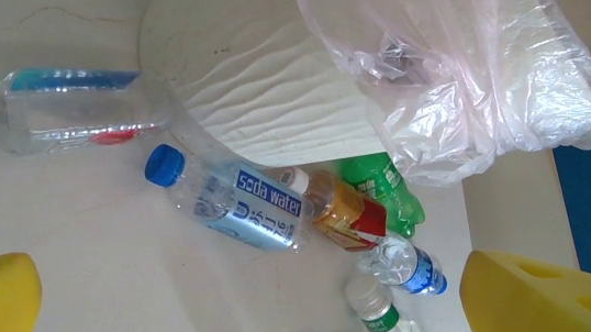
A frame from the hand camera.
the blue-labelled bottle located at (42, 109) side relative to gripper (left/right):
left
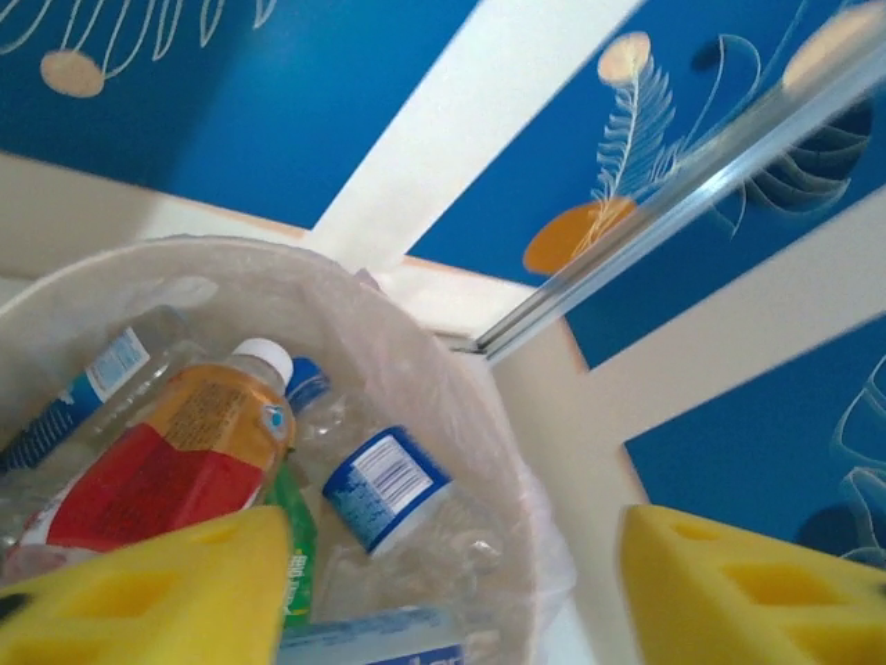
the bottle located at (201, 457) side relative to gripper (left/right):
left
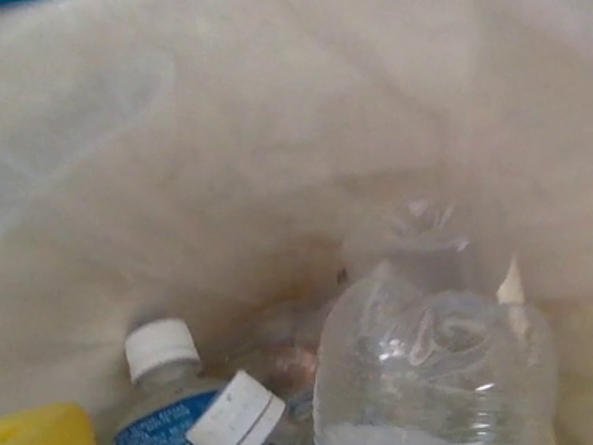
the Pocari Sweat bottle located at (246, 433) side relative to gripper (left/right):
left
